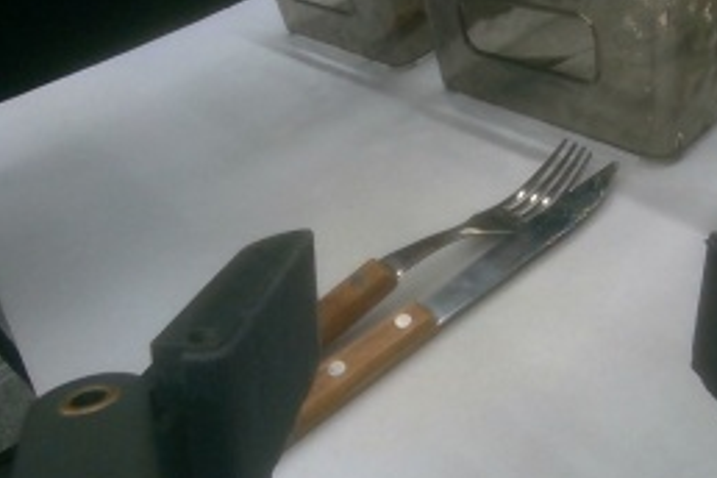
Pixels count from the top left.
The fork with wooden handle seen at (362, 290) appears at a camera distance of 209 millimetres.
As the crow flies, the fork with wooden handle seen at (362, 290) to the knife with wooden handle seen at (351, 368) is 27 millimetres.
